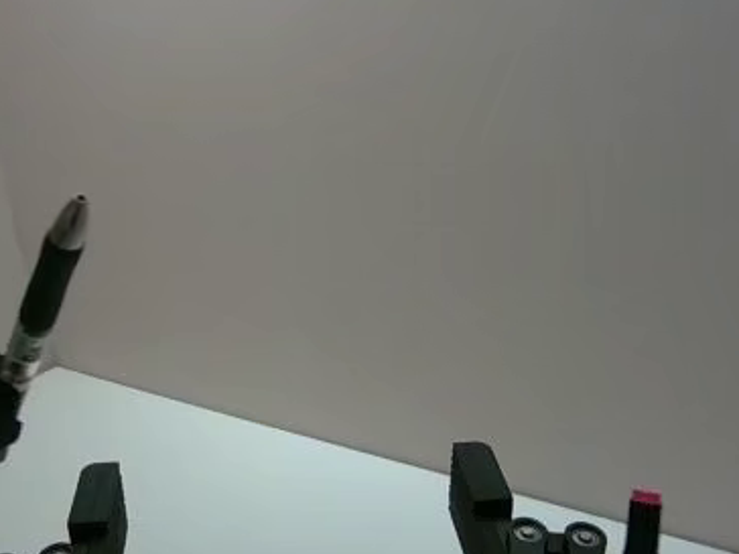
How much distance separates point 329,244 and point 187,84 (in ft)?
0.632

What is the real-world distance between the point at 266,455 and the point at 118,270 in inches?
10.73

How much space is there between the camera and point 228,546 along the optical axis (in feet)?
2.071

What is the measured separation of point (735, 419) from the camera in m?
0.528

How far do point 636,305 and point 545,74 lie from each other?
16.0 centimetres

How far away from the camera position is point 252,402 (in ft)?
2.629

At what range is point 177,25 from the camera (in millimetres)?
672

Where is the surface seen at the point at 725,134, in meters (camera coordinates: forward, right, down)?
(0.471, 0.198, -0.080)

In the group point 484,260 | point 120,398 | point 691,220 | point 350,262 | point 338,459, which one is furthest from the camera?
point 120,398

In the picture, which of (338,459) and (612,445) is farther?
(338,459)

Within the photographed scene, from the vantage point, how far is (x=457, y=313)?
62.4 centimetres

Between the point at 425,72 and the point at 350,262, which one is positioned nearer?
the point at 425,72

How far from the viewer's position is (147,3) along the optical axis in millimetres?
680

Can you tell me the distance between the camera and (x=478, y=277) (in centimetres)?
60.1

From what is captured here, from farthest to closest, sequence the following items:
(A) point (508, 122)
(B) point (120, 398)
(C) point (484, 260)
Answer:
(B) point (120, 398)
(C) point (484, 260)
(A) point (508, 122)

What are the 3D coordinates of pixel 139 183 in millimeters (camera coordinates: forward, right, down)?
(783, -232, -94)

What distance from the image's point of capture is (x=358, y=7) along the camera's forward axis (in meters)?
0.573

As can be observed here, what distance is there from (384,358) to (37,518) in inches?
13.46

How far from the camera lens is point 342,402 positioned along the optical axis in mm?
732

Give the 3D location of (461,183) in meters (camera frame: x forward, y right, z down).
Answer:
(0.581, 0.064, -0.067)

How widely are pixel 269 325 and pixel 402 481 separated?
0.185 meters

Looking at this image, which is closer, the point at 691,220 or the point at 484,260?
the point at 691,220

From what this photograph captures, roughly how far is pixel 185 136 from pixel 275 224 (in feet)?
0.396
